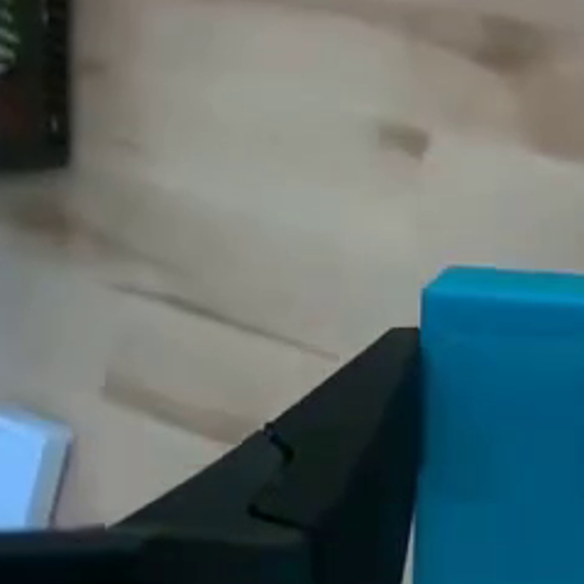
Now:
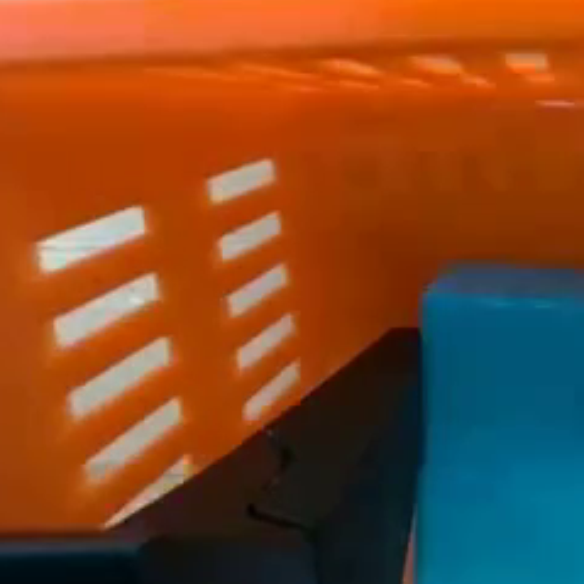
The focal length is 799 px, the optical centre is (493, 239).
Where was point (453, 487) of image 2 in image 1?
moved
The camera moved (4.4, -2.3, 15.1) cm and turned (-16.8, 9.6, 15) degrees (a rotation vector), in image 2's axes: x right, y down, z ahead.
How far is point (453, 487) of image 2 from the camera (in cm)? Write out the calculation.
In image 1: it moved, so can't triangulate
Depth by eye ≈ 9.8 cm
